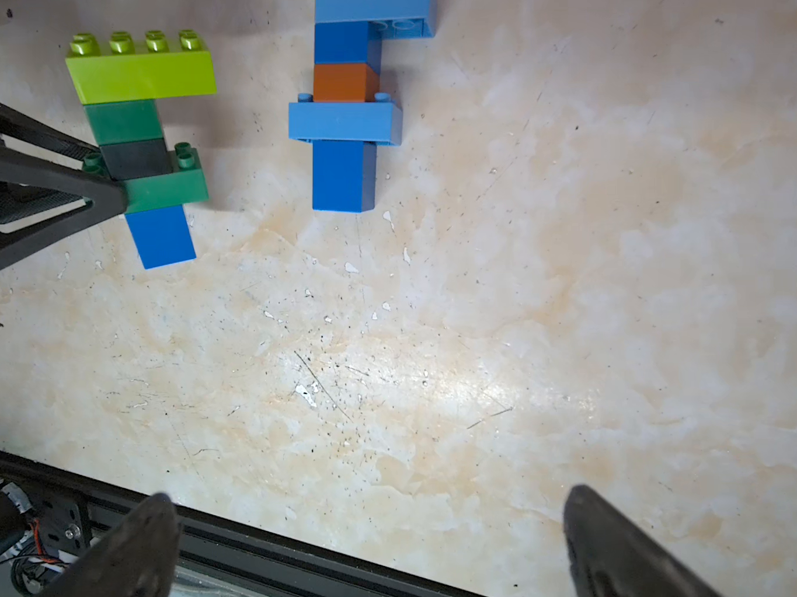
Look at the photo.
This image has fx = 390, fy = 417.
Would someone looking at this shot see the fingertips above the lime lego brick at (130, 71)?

No.

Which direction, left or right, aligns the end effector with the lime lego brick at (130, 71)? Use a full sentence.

The lime lego brick at (130, 71) lies to the gripper's left.

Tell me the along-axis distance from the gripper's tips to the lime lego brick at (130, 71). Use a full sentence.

Along the gripper's pointing direction, the lime lego brick at (130, 71) lies ahead of the fingertips by 0.157 m.

